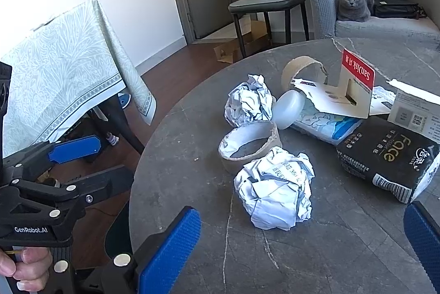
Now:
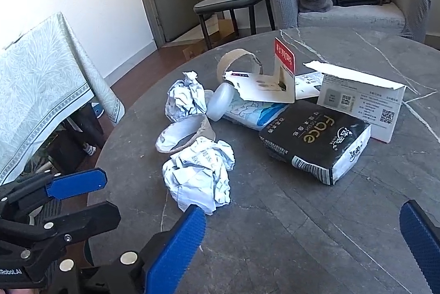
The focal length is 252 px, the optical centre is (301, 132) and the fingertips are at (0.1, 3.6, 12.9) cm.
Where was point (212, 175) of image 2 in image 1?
[297, 190]
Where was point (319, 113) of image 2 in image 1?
[396, 131]
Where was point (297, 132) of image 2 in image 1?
[376, 150]
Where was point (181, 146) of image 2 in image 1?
[250, 154]
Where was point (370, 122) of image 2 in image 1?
out of view
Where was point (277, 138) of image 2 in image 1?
[357, 155]
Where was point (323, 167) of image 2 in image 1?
[407, 187]
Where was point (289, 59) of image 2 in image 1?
[366, 74]
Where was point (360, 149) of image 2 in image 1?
[435, 170]
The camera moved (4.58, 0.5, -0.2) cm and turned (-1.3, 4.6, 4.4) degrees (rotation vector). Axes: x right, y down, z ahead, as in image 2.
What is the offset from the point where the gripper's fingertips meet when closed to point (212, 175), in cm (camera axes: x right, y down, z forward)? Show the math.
Match in image 1: (297, 190)
Lens distortion: too large to triangulate
Depth ≈ 15.4 cm
Right of the camera ≈ -5.8 cm
Down from the camera ≈ 2.7 cm
From the fingertips = (right, down, depth) − fingertips = (-5.8, 2.7, 15.4) − (0.1, 3.6, 12.9) = (-5.9, -0.9, 2.5) cm
If I closed now, would that point be between the fingertips? no
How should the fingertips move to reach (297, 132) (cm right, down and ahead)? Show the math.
Match in image 1: (376, 150)
Lens distortion: small
With the camera's turn undone = (376, 150) rotated by (1.3, -4.6, -4.4) degrees = (355, 139)
Parallax in x = 355 − 297 = 58 px
Pixels from centre = 355 − 301 = 54 px
Depth = (focal length × move right − pixels from centre × move ahead) / parallax = (252 × 4.58 − 54 × (-0.2)) / 58 = (1154.16 − (-10.8)) / 58 = 1164.96 / 58 = 20.1 cm
Right of the camera = (x − centre x) × depth / focal length = (297 − 301) × 20.1 / 252 = -0.3 cm
Down from the camera = (y − centre y) × depth / focal length = (132 − 132) × 20.1 / 252 = 0.0 cm
From the fingertips = (right, down, depth) − fingertips = (-0.3, 0.0, 20.1) − (0.1, 3.6, 12.9) = (-0.4, -3.6, 7.2) cm
If I closed now, would that point be between the fingertips? no
